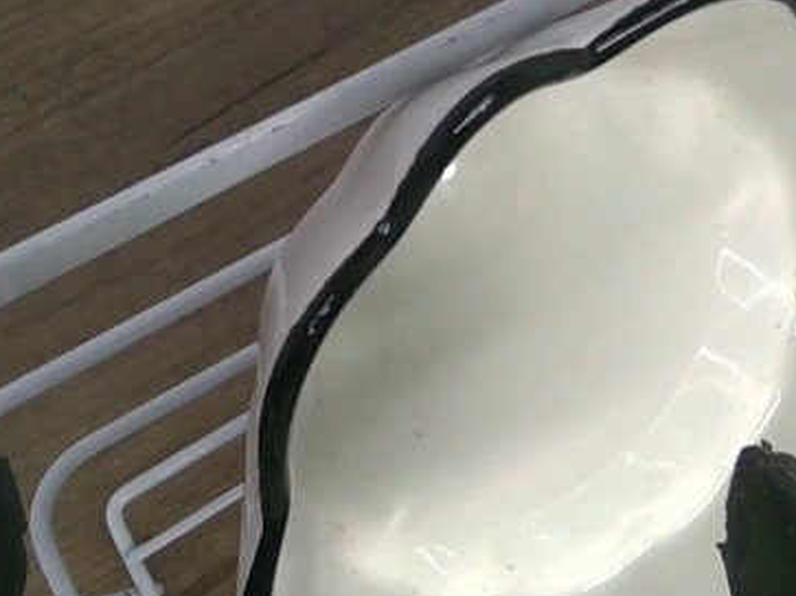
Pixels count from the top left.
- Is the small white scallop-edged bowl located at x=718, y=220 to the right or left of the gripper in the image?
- Right
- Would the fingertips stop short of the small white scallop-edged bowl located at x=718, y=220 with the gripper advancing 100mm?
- No
